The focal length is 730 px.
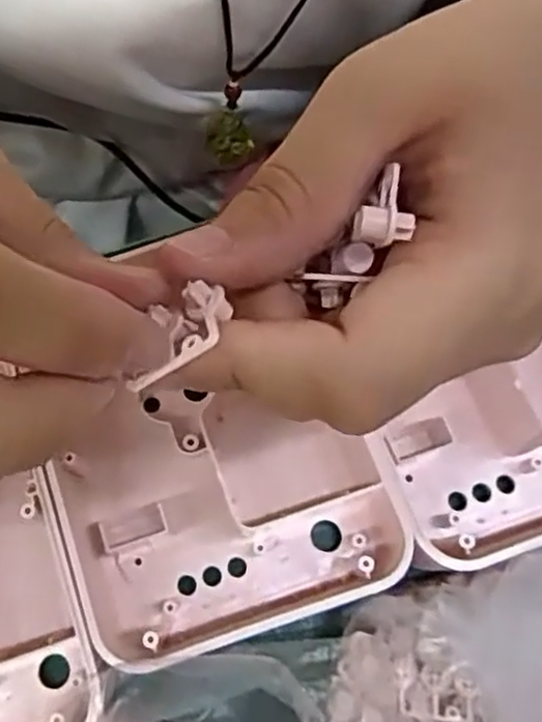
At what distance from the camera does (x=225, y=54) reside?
22.6 centimetres

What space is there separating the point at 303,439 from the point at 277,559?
0.04 m

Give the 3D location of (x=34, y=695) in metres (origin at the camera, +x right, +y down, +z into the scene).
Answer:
(-0.078, 0.108, 0.233)

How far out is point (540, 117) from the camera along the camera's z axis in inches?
5.33

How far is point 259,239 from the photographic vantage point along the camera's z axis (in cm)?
12.9

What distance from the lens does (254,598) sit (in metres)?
0.25

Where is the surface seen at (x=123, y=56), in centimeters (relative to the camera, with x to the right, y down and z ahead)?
(-4.4, -9.0, 20.7)

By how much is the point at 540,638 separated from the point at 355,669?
53 mm

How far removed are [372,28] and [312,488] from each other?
6.22 inches

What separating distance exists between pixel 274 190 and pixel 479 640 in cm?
14.0

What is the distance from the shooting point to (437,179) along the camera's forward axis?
0.436 feet

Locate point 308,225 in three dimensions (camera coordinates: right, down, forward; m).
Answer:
(0.006, -0.025, 0.132)

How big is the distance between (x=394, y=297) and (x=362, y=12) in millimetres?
155

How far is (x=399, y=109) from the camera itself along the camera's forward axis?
0.14 metres

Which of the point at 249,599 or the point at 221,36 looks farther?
the point at 249,599

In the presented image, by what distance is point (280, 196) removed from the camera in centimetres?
13.1

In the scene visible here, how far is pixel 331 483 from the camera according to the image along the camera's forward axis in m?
0.26

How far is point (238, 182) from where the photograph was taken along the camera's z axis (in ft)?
1.20

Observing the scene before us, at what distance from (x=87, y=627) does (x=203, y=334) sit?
4.81 inches
